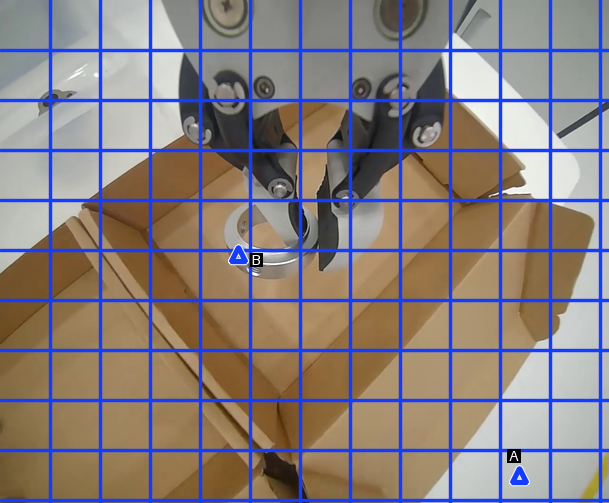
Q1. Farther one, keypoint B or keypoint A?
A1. Keypoint A

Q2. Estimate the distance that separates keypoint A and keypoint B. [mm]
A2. 495 mm

